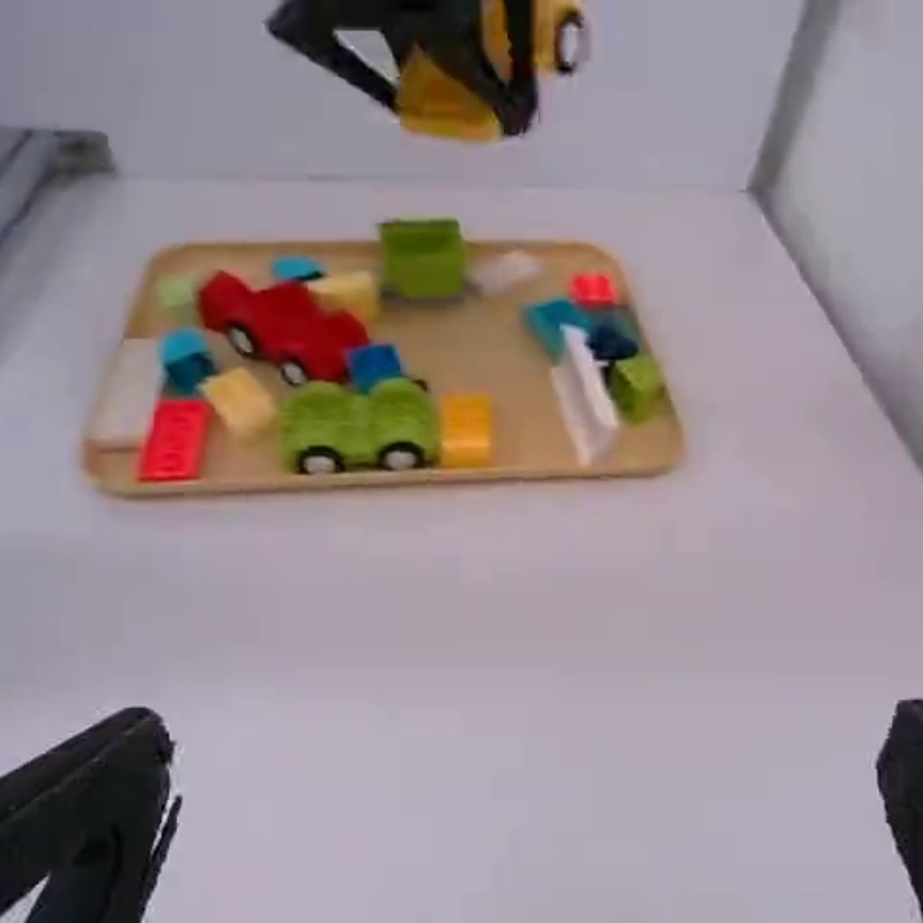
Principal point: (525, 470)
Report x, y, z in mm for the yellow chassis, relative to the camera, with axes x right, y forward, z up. (-32, 326, 161)
